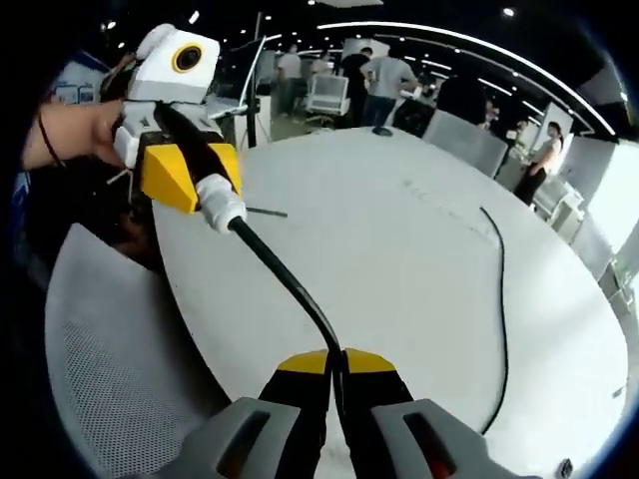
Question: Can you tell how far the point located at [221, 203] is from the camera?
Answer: 0.089 m

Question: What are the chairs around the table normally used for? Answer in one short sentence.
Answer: They are normally used for sitting on.

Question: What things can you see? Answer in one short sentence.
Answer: I can see a white table, black cables, a hand holding a white and yellow device, my gripper's jaws, chairs, and people in the background.

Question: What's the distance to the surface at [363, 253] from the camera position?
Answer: 0.343 m

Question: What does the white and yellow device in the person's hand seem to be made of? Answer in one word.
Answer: Plastic

